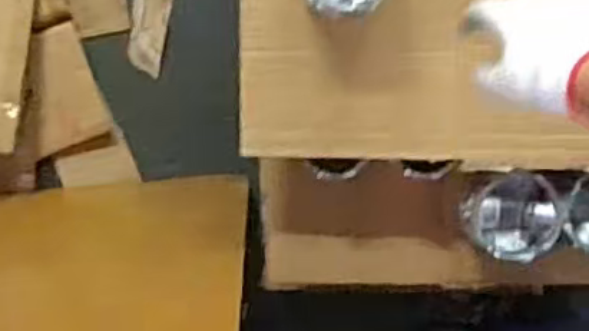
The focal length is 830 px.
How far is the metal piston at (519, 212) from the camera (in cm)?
91.0
